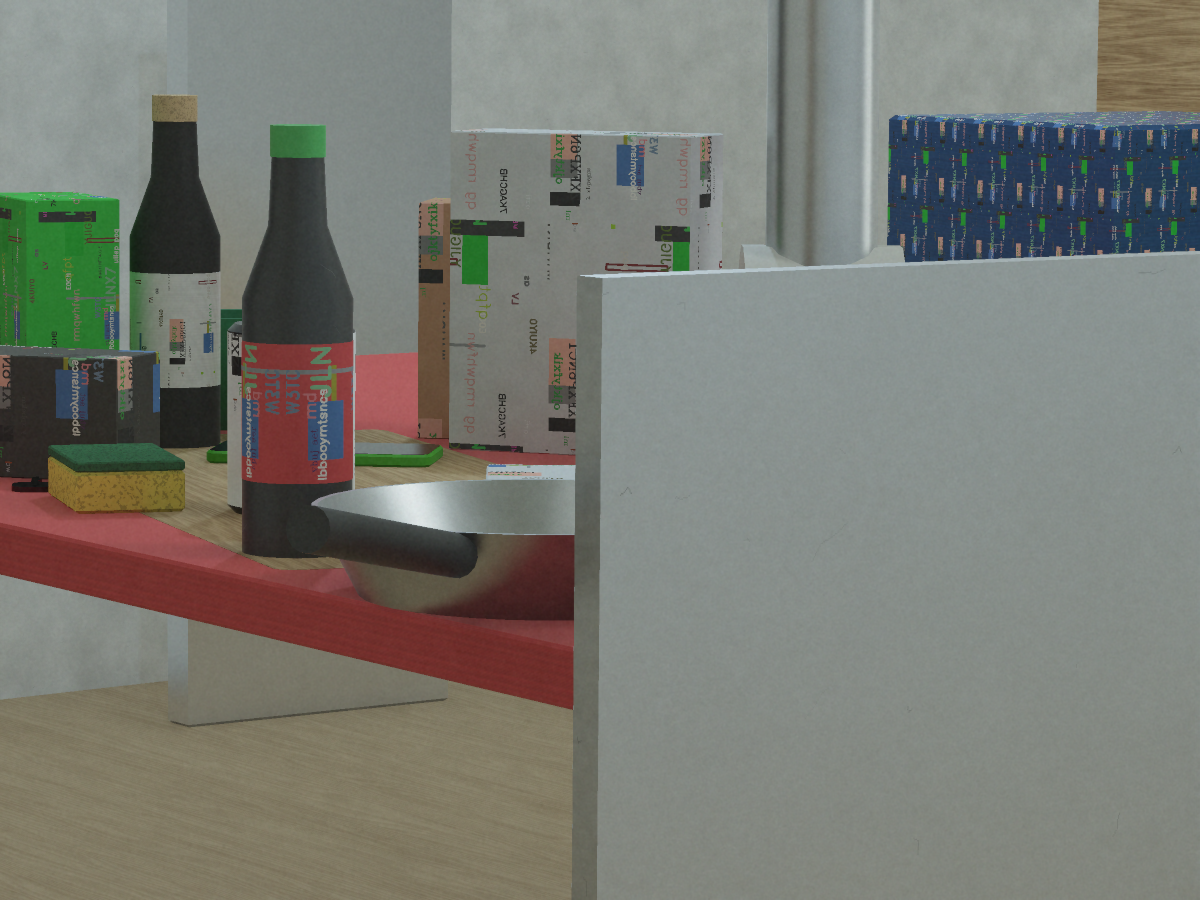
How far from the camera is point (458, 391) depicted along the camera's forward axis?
296.4cm

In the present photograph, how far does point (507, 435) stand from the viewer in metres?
2.95

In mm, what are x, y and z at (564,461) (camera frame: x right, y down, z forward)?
(-23, 7, 2905)

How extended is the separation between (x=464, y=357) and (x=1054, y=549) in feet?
2.63

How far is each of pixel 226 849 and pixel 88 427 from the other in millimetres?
2448

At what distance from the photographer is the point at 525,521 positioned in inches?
94.03

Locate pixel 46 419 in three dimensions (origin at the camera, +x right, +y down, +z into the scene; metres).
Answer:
(-0.341, -0.019, 2.770)

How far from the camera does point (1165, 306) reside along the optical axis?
225.9 centimetres

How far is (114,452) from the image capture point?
265.1 centimetres

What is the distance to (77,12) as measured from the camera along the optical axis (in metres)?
6.18

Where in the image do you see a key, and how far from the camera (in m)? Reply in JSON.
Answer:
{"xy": [30, 486], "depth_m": 2.710}

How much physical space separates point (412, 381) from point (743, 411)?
4.495 ft

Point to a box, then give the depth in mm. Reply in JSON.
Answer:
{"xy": [537, 250], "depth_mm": 2934}

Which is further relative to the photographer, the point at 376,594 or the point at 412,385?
the point at 412,385

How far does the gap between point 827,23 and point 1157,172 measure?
3.343 ft

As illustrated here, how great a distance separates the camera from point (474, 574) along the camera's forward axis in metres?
2.18

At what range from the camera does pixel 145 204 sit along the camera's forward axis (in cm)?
296.1

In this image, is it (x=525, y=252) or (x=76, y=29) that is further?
(x=76, y=29)

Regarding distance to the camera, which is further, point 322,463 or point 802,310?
point 322,463
